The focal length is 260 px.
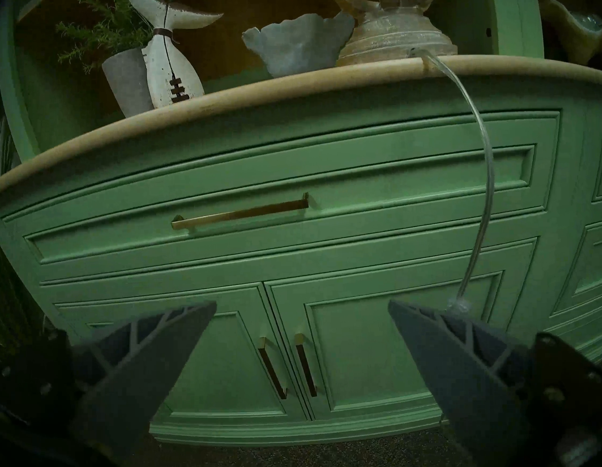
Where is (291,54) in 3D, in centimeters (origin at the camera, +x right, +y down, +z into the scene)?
(-1.4, -27.9, 38.0)

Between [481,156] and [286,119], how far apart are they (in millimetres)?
226

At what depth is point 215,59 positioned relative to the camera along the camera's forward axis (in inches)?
22.43

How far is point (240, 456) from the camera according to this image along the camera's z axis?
23.77 inches

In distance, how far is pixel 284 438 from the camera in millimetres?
592

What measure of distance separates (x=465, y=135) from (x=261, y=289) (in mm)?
316

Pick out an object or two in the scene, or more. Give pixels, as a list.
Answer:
- switch [459,303]

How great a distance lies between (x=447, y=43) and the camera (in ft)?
0.74

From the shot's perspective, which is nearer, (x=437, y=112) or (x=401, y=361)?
(x=437, y=112)

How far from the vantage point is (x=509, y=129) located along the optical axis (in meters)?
0.26

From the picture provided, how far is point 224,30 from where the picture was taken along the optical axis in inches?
21.22

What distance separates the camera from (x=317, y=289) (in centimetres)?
36.6

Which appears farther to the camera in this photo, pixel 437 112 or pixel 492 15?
pixel 492 15

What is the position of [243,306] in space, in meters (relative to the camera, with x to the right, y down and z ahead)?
(-0.084, 0.109, 0.381)

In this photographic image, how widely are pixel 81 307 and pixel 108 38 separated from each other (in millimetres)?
474

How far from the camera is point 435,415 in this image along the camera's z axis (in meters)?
0.56

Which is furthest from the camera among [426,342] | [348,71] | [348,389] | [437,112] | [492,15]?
[348,389]

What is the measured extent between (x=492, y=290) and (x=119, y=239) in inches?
21.81
